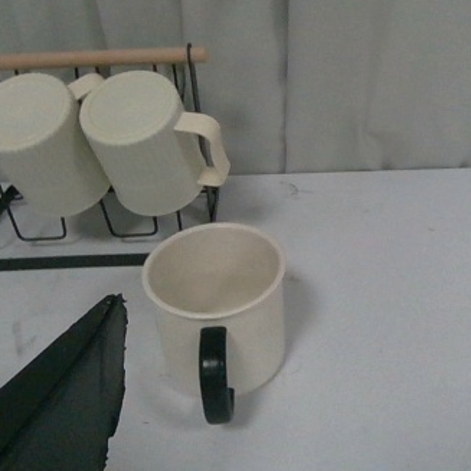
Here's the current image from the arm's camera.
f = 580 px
Operator: How deep is the cup seen at <213, 277> relative to the fingertips, in the gripper's pointing direction? Round it. Answer in a sentence.
Robot: The cup seen at <213, 277> lies ahead of the gripper tips, along the gripper axis, by 26 centimeters.
Operator: Is the cup seen at <213, 277> to the gripper's left or to its right? Answer in a sentence.
Robot: To bring the tool in line with the cup seen at <213, 277>, nudge it left.
